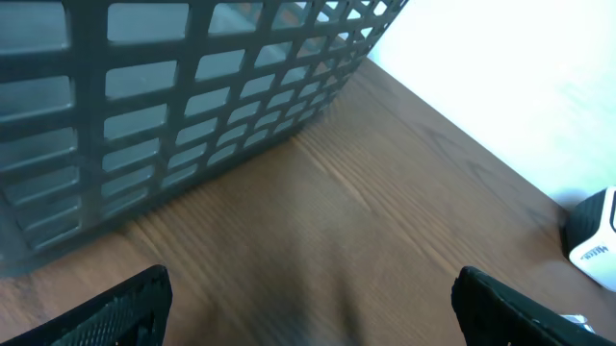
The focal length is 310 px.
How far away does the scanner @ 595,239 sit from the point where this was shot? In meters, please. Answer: 0.414 m or so.
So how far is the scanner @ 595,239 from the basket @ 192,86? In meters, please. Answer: I get 0.529 m.
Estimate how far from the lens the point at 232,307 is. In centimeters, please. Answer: Estimated at 21.5 cm.
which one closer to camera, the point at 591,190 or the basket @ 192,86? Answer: Looks like the basket @ 192,86.
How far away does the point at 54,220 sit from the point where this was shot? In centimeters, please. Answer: About 14.2 cm.
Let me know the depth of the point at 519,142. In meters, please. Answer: It's roughly 0.542 m from the lens.
